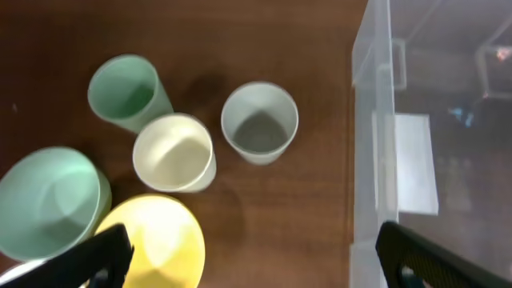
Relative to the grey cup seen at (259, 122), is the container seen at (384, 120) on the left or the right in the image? right
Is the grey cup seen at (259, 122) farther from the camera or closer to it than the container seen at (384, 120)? farther
